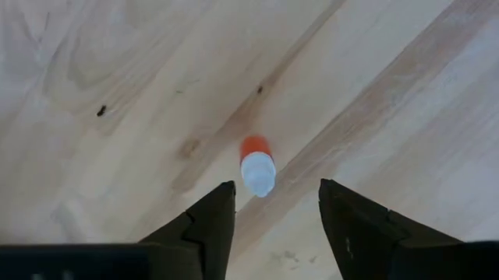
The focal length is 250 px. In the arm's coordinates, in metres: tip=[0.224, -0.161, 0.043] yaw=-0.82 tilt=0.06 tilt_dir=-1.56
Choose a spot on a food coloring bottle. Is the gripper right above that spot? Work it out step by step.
Food coloring bottle: pixel (256, 168)
Going straight down, the gripper lands at: (265, 147)
Offset right in the picture ~ -0.006 m
Offset up in the picture ~ -0.005 m
Picture right, in the arm's axes = (cos(yaw), sin(yaw)) = (cos(-0.82), sin(-0.82)) = (0.682, -0.731)
Picture up, in the arm's axes = (-sin(yaw), cos(yaw)) = (0.731, 0.682)
Move = offset right * picture right + offset up * picture up = -0.006 * (0.682, -0.731) + (-0.005) * (0.731, 0.682) = (-0.008, 0.001) m
Goal = tip + move = (0.224, -0.161) + (-0.008, 0.001) = (0.216, -0.160) m
Distance to move = sqrt((-0.008)**2 + 0.001**2) = 0.008 m
Lined up (within 0.02 m)? 0.008 < 0.02, so yes
